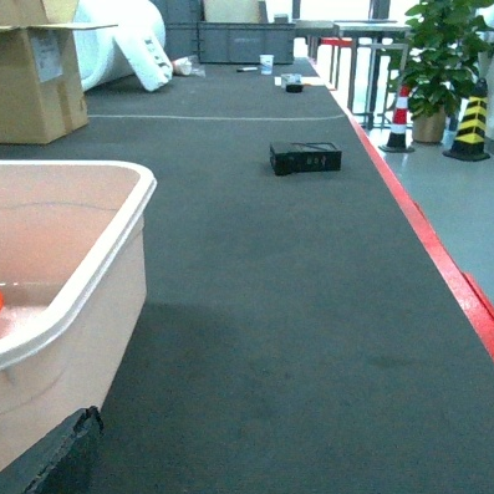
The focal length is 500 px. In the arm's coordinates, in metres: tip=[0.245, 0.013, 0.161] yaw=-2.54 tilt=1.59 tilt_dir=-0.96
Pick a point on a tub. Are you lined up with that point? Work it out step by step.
Tub: pixel (102, 266)
Going straight down, the gripper lands: below the picture
Error right in the picture ≈ -0.112 m
Error up in the picture ≈ 0.221 m
Picture right, in the arm's axes = (cos(yaw), sin(yaw)) = (cos(-2.54), sin(-2.54)) = (-0.824, -0.566)
Picture up, in the arm's axes = (-sin(yaw), cos(yaw)) = (0.566, -0.824)
Move = error right * picture right + error up * picture up = -0.112 * (-0.824, -0.566) + 0.221 * (0.566, -0.824) = (0.217, -0.119) m
Target = tip + move = (0.245, 0.013) + (0.217, -0.119) = (0.462, -0.106) m
Distance to move = sqrt(0.217^2 + (-0.119)^2) = 0.247 m
Lined up (within 0.02 m)? 0.247 >= 0.02, so no
